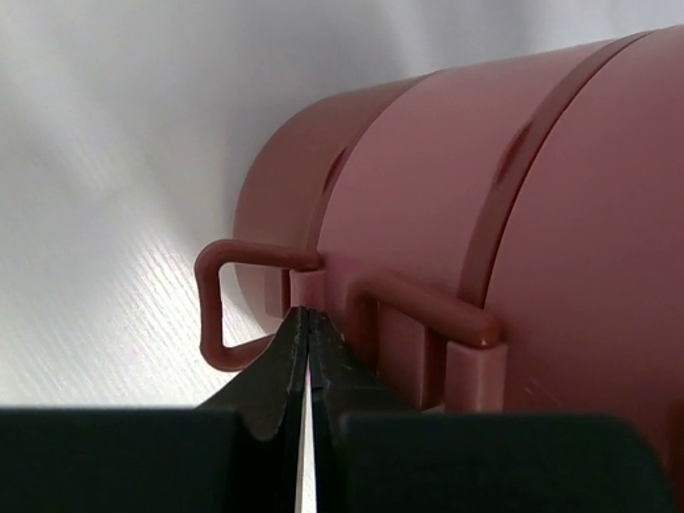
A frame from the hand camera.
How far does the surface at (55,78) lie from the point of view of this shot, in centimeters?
19.4 cm
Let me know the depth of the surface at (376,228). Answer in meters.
0.137 m
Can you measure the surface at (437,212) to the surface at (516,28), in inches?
9.8 in
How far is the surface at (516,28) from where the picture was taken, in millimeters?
317 mm
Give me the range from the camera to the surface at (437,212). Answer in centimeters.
12.1 cm
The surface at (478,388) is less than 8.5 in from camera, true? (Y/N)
Y
